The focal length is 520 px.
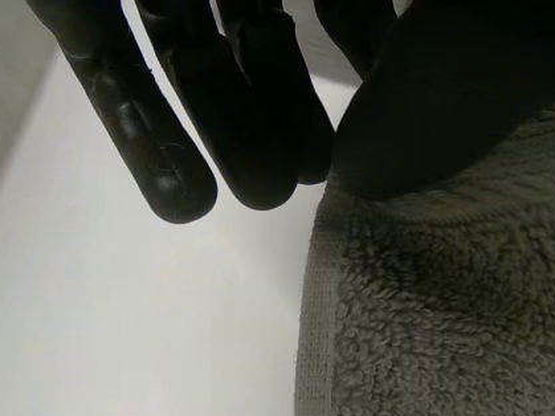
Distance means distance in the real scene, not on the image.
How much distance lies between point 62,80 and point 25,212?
6.26 inches

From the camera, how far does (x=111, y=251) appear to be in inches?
14.35

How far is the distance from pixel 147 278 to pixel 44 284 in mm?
159

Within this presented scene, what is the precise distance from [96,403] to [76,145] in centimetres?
25.4

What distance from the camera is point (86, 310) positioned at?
14.34 inches

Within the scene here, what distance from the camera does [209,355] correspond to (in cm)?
25.5

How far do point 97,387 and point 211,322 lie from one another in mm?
110

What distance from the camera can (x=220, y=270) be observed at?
0.270 m

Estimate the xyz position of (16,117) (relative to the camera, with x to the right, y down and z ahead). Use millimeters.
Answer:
(-309, -108, 645)

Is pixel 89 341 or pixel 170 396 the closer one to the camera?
pixel 170 396

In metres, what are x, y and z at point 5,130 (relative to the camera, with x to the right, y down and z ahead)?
(-0.320, -0.092, 0.641)

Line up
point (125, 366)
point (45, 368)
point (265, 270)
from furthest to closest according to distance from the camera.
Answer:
point (45, 368) > point (125, 366) > point (265, 270)

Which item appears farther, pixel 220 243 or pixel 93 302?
pixel 93 302

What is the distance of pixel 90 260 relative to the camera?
38.4cm

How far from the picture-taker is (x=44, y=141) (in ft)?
1.847

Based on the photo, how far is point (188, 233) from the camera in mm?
302

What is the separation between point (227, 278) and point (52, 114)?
0.403m

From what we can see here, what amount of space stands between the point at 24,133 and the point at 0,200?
85mm

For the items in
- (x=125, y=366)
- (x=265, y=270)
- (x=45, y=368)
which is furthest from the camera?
(x=45, y=368)

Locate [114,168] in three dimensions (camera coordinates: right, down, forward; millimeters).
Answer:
(-123, -29, 405)

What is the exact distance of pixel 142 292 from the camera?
319 millimetres

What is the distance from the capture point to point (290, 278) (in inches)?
9.16
